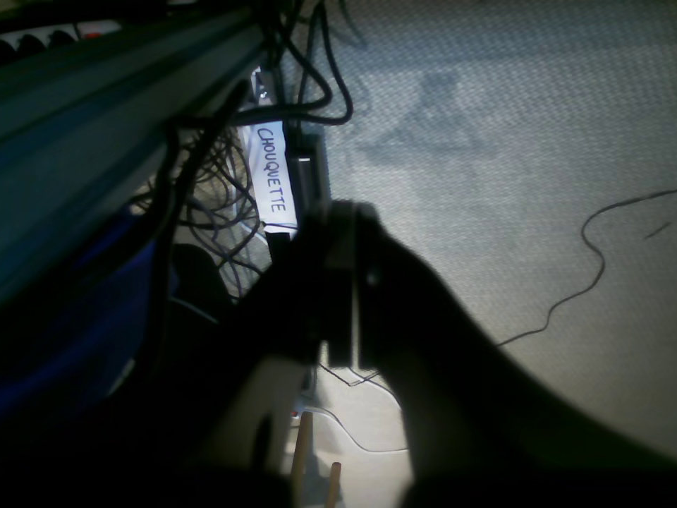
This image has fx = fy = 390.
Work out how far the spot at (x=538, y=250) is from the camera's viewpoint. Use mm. Somewhere near 644 mm.
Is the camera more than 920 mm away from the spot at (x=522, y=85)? No
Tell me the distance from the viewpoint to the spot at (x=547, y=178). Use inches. The spot at (x=547, y=178) sits about 22.5 in away.
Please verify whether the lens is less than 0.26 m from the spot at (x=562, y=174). No
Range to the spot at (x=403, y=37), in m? Close to 0.483 m.
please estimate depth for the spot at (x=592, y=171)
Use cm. Approximately 55.9 cm.
